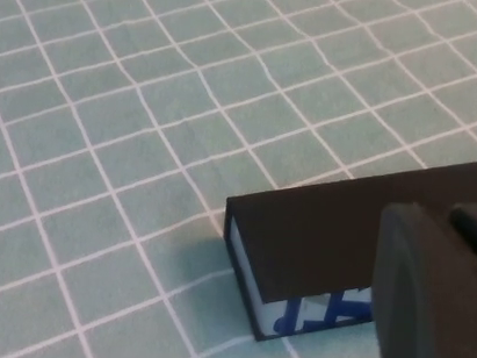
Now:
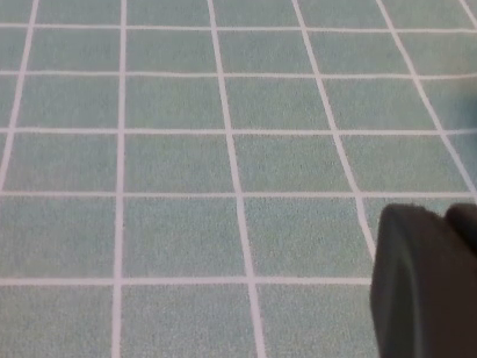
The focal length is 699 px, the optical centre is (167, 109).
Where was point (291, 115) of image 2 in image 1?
[39, 325]
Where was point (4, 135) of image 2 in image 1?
out of view
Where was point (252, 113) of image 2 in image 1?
[4, 335]
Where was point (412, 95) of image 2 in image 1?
[136, 263]
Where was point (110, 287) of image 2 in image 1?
out of view
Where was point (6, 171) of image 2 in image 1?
out of view
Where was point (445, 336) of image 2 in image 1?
on the gripper
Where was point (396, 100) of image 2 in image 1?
[124, 274]
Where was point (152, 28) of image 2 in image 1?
out of view
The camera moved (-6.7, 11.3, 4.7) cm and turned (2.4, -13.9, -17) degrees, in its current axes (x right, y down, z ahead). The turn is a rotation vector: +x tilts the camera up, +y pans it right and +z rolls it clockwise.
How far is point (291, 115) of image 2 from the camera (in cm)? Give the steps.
In image 1: (39, 325)
Lens distortion: small
Corrected for the turn = (39, 325) rotated by (-2.4, 13.9, 17) degrees = (146, 330)
Disparity in y = 330 - 115 = 215 px
Pixels from centre = 330 - 109 = 221 px
Depth = (focal length * move down - pixels from centre * move ahead) / disparity = (699 * 11.3 - 221 * 4.7) / 215 = (7898.7 - 1038.7) / 215 = 6860 / 215 = 31.9 cm
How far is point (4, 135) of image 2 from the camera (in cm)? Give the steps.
In image 1: out of view, so can't triangulate
Depth ≈ 31.0 cm
